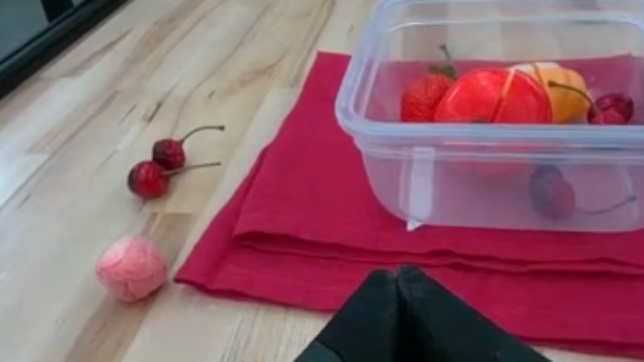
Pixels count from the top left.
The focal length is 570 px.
Report the depth value at the point at (317, 258). Use mm.
=> 284 mm
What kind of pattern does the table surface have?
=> Wood grain
Estimate depth: the red mat @ (296, 206). Use mm.
=> 311 mm
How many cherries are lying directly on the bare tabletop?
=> Two
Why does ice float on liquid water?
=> Ice floats because water expands as it freezes, making it less dense than liquid water.
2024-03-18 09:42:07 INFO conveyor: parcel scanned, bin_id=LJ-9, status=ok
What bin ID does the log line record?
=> LJ-9
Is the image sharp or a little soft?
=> A little soft
